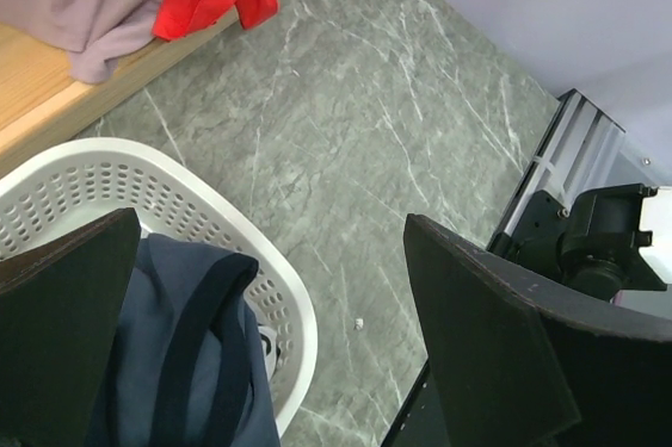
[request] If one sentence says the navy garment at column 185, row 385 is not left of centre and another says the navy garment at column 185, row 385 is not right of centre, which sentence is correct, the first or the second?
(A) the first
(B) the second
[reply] (B) the second
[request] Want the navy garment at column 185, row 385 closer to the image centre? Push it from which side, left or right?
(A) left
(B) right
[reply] (A) left
